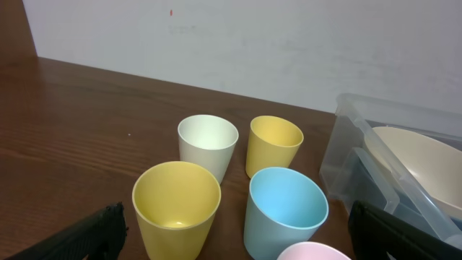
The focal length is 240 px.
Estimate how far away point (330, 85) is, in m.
0.56
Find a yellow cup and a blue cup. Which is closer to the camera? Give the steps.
Yellow cup: at (276, 136), depth ~ 35.8 cm
Blue cup: at (287, 206), depth ~ 27.1 cm
Depths: 27.1 < 35.8
Closer to the camera: blue cup
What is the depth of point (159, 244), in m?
0.19
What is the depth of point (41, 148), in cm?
33.7
